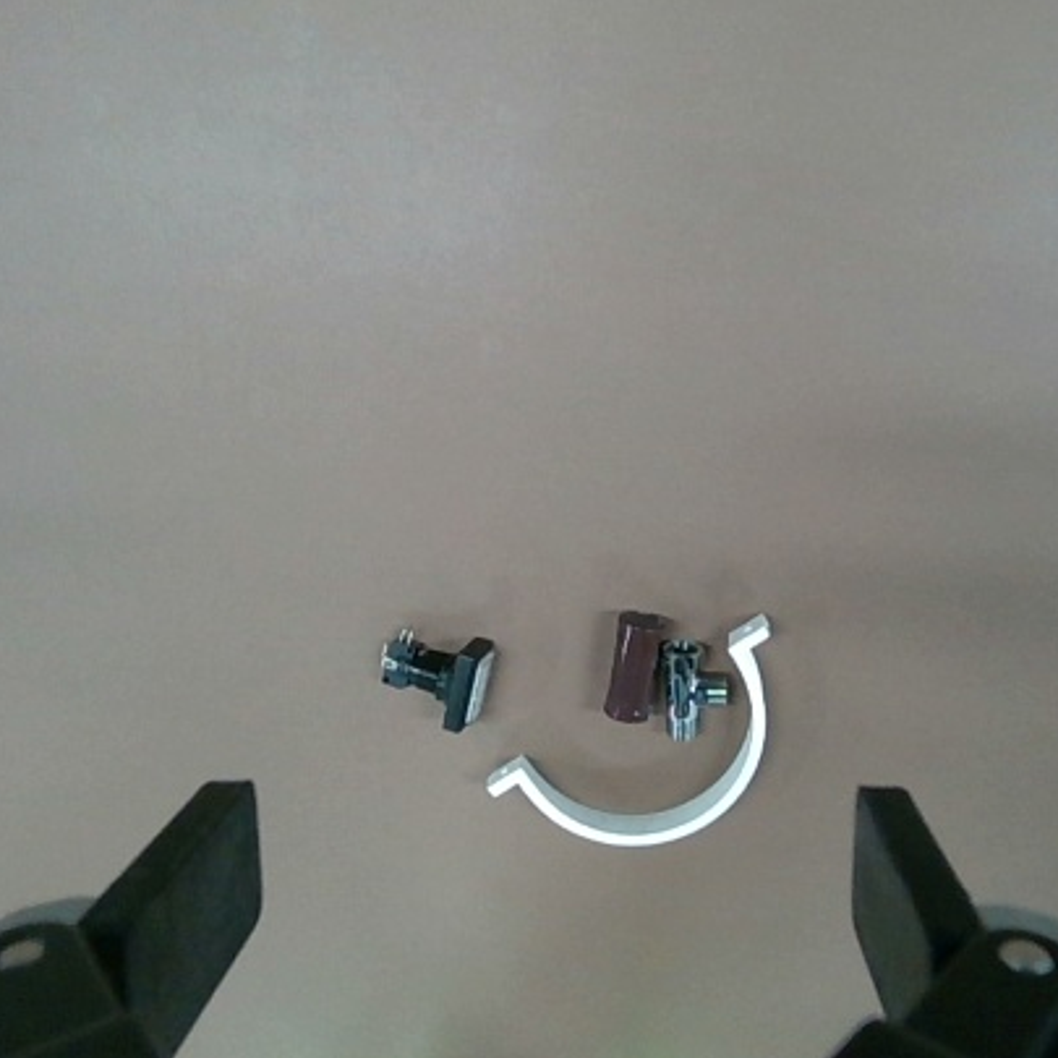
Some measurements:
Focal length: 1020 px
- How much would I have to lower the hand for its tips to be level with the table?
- 44.1 cm
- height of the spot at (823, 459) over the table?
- 0.0 cm
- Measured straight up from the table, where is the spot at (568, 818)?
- 2.1 cm
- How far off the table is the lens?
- 59.2 cm
